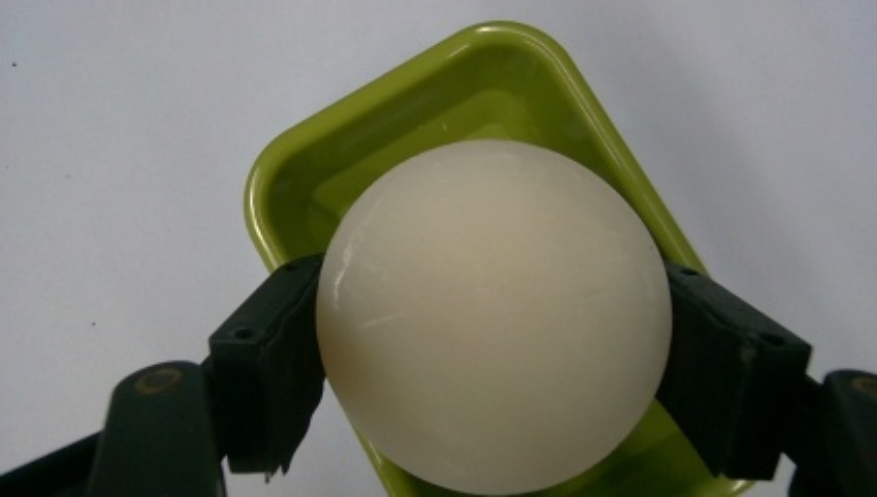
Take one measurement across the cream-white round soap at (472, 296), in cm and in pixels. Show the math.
Real size ≈ 5.8 cm
Edge pixels: (367, 191), (619, 442)
Size in pixels = √((619 - 367)² + (442 - 191)²) = 356 px
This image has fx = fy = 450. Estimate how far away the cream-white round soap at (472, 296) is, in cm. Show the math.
Depth = focal length · real size / size in pixels = 450 · 5.8 / 356 = 7.3 cm
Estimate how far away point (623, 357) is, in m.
0.072
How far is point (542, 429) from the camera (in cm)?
7.1
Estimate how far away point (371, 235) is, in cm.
7.4
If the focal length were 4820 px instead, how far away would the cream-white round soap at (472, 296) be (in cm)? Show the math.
Depth = focal length · real size / size in pixels = 4820 · 5.8 / 356 = 78.5 cm
